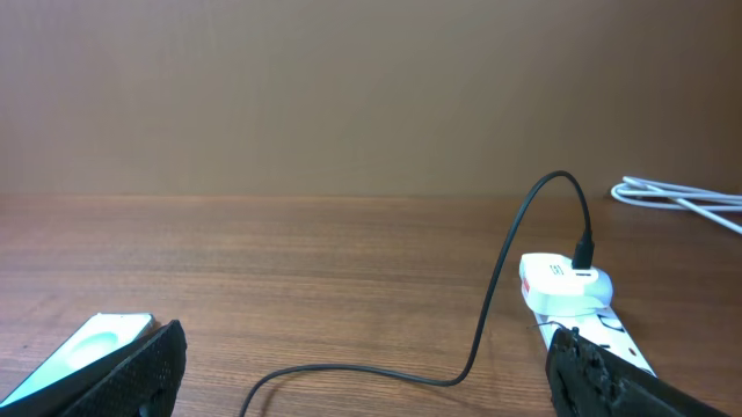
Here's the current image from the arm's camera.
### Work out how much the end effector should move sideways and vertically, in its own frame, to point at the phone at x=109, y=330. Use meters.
left by 0.250 / down by 0.186

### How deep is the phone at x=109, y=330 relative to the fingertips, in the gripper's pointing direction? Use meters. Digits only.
0.204

